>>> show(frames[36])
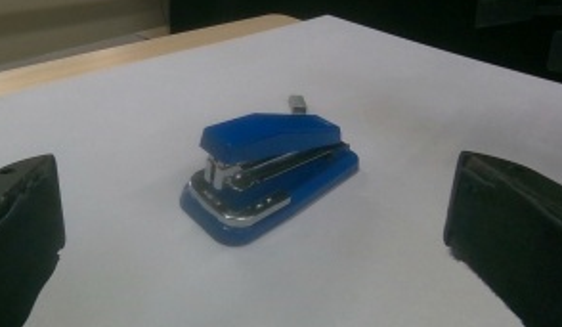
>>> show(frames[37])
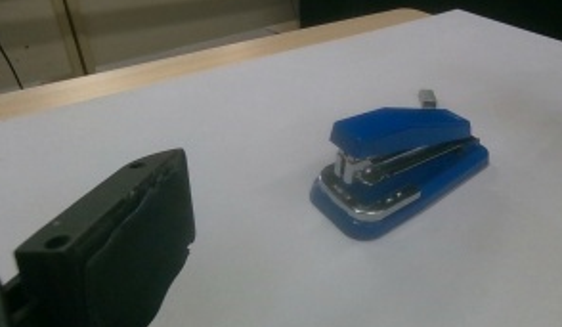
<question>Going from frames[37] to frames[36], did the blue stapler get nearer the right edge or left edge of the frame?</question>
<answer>Left edge.</answer>
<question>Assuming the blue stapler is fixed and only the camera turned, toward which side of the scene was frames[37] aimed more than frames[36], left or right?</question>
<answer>Left.</answer>
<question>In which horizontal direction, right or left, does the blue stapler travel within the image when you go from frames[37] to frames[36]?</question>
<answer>Left.</answer>
